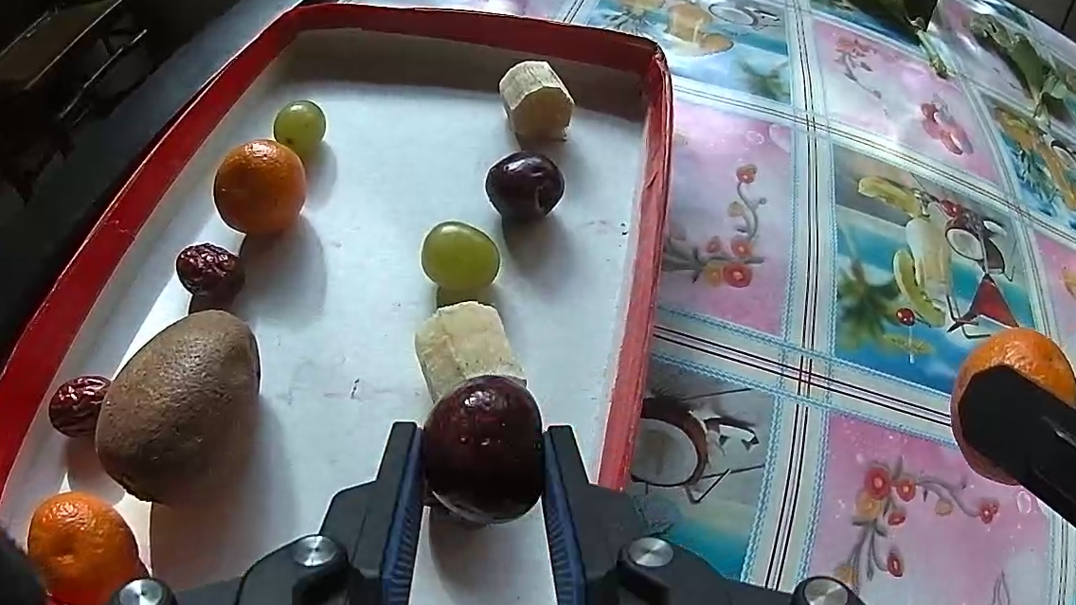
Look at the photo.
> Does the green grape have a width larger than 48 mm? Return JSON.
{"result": false}
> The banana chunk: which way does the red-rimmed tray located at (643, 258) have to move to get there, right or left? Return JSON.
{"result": "left"}
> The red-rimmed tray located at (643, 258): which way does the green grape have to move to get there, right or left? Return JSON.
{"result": "right"}
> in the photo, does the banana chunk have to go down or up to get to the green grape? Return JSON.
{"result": "up"}
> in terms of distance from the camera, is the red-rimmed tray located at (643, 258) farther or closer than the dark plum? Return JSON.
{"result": "farther"}
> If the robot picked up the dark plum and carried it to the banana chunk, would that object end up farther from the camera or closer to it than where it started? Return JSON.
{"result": "farther"}
